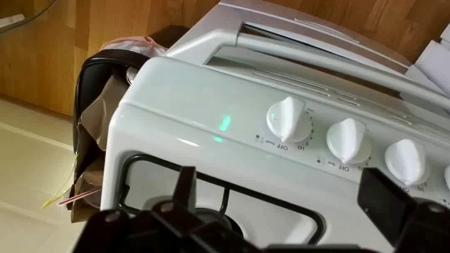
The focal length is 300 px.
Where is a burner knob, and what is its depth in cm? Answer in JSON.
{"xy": [407, 164], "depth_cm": 32.0}
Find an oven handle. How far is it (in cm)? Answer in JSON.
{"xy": [195, 52], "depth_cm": 37.3}
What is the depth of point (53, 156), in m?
1.771
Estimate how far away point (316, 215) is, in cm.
32.1
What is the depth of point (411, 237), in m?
0.090
